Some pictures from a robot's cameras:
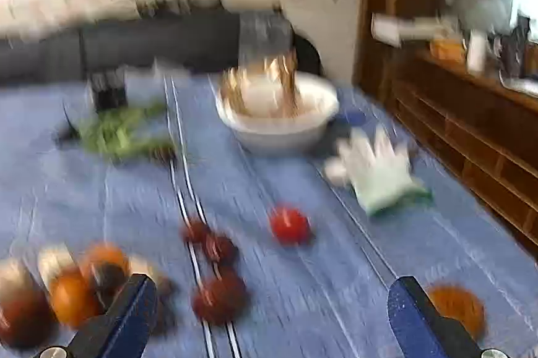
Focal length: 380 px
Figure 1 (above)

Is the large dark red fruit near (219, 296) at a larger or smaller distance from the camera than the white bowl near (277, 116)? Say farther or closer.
closer
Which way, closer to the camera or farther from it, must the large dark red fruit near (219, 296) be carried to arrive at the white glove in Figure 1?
farther
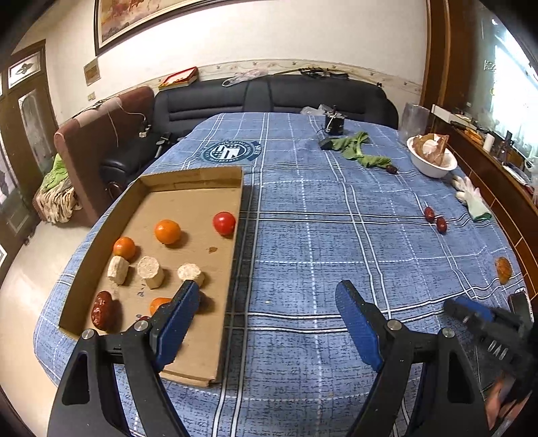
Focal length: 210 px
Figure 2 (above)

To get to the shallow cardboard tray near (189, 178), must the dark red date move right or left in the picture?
right
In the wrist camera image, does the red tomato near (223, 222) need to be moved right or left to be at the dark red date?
left
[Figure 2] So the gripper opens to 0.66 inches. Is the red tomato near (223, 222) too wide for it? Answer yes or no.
yes
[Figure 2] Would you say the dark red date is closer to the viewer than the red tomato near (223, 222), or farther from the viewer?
closer
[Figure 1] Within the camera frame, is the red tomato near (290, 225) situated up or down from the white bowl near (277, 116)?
down
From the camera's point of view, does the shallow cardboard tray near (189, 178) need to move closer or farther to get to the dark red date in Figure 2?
closer
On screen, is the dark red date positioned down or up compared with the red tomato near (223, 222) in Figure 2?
down
